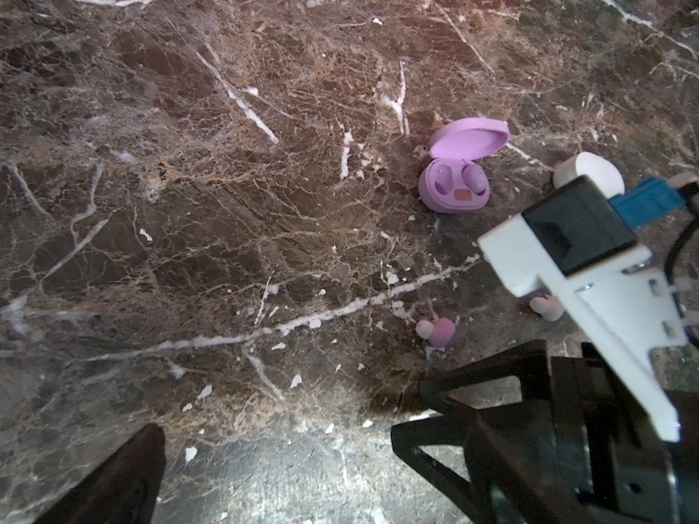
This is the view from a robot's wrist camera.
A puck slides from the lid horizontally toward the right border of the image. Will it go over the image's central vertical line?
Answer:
no
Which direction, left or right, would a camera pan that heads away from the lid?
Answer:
left
